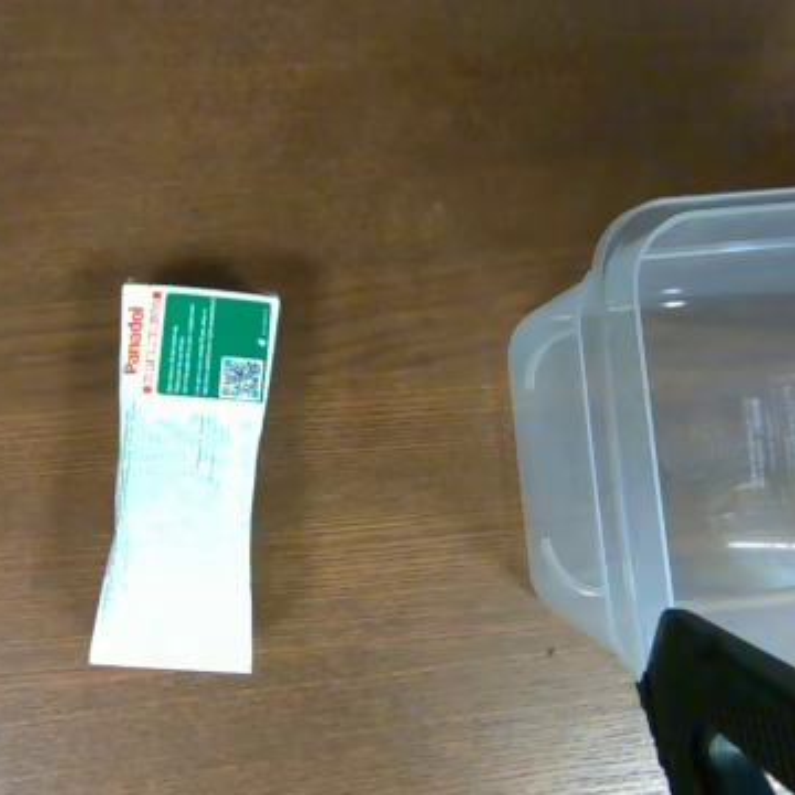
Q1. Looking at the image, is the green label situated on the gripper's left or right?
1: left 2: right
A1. 1

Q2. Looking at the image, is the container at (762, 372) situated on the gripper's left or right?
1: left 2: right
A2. 2

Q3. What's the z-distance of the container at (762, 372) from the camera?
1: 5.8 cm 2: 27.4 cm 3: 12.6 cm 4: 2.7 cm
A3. 2

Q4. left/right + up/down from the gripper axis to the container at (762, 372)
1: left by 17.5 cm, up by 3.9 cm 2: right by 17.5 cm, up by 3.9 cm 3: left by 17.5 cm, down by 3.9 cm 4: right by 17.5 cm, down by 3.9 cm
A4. 4

